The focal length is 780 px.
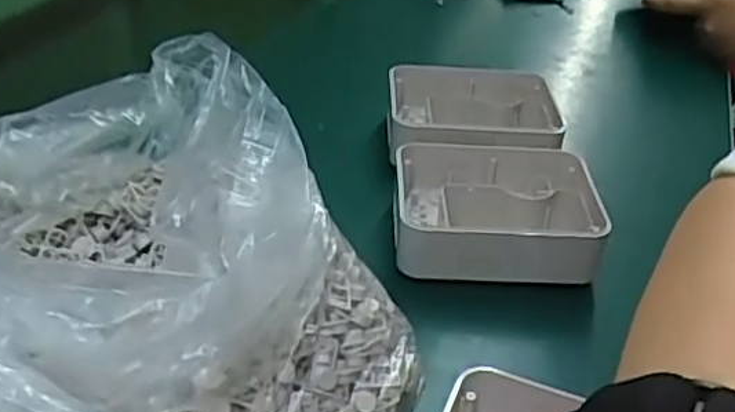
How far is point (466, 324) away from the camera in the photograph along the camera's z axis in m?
0.485

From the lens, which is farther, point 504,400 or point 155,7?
point 155,7

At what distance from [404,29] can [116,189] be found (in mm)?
527

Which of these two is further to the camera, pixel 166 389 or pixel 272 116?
pixel 272 116

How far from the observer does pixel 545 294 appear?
47.6 cm

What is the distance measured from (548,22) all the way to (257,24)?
1.133ft

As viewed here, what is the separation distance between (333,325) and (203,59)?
0.205 m

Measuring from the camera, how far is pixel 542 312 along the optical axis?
0.482 metres

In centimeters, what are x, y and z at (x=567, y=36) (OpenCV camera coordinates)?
(22.9, -19.3, 88.4)

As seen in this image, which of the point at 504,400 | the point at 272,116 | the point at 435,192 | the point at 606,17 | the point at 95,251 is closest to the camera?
the point at 504,400

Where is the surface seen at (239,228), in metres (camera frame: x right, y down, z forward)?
(-0.060, 0.010, 0.372)

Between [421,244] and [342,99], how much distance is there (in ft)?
1.793

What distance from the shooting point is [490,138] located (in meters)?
0.534

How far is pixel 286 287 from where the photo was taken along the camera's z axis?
0.330 metres

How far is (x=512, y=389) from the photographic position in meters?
0.362

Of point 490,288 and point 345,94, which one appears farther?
point 345,94

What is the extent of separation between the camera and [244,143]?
0.429m

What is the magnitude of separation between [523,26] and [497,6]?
37 millimetres

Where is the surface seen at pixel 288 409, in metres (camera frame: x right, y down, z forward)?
(-0.033, 0.087, 0.333)

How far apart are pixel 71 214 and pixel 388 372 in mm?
183

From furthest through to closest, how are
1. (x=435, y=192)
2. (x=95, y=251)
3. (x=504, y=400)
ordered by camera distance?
(x=435, y=192)
(x=95, y=251)
(x=504, y=400)

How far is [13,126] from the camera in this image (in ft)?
1.282

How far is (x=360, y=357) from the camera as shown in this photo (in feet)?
1.196
